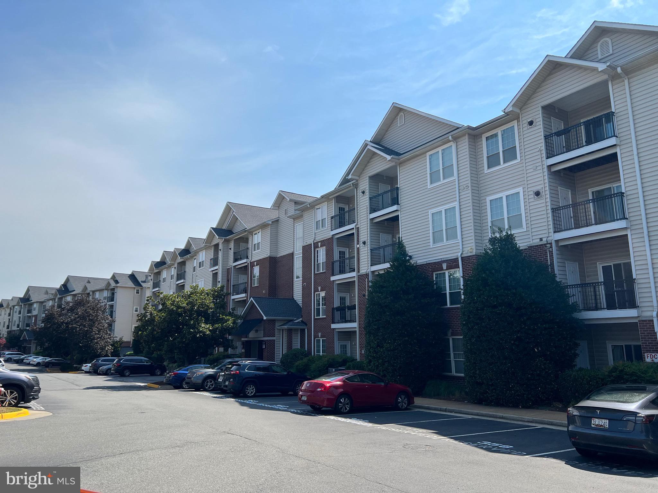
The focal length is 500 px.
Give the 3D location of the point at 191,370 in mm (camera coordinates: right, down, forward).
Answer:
(-7037, 6331, 25734)

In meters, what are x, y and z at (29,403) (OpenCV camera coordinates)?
(-10.35, 5.44, 17.38)

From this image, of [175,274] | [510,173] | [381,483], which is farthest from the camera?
[175,274]

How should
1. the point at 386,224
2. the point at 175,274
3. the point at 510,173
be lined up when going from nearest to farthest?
1. the point at 510,173
2. the point at 386,224
3. the point at 175,274

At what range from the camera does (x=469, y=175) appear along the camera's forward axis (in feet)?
72.6

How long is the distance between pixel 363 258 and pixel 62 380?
20.8 m

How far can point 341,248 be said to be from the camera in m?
31.4

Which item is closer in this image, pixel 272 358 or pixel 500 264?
pixel 500 264

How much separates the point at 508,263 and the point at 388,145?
12.3 metres

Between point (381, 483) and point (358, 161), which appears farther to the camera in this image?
point (358, 161)

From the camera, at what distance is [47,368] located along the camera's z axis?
4903 cm

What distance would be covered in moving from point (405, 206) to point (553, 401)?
11759 mm

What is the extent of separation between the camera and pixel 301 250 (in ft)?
115

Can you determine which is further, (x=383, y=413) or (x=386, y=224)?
(x=386, y=224)

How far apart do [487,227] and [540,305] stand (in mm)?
5447

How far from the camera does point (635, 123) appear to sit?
55.9ft

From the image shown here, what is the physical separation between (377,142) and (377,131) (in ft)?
2.21

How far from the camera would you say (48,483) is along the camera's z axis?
6.55 m

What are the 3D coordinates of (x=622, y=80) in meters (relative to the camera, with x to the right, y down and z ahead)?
(10.27, -5.83, 17.64)

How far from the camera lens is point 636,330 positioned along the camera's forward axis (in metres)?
17.7

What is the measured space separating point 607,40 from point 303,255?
21.6 meters

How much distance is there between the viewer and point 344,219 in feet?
102

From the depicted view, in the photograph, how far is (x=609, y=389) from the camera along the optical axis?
10.3 m
